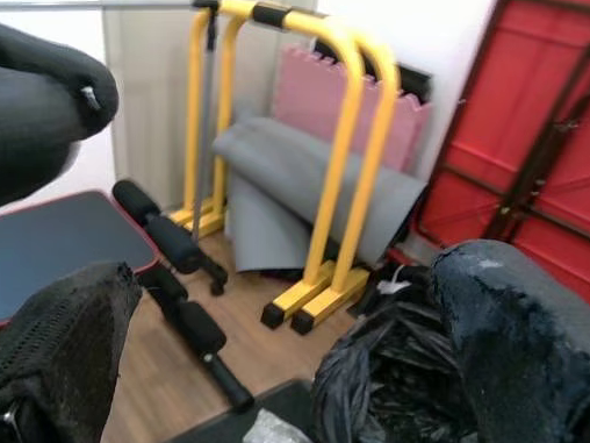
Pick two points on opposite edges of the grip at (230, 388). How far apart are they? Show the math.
True size ≈ 16.1 cm
Endpoints: (203, 356), (247, 407)
Size in pixels = √((247 - 203)² + (407 - 356)²) = 67 px
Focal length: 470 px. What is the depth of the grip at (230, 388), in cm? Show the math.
Depth = focal length · true size / size in pixels = 470 · 16.1 / 67 = 112.9 cm
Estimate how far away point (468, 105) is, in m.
1.150
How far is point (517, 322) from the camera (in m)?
0.074
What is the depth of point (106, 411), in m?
0.085
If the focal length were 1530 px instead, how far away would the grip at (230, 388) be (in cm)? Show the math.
Depth = focal length · true size / size in pixels = 1530 · 16.1 / 67 = 367.7 cm
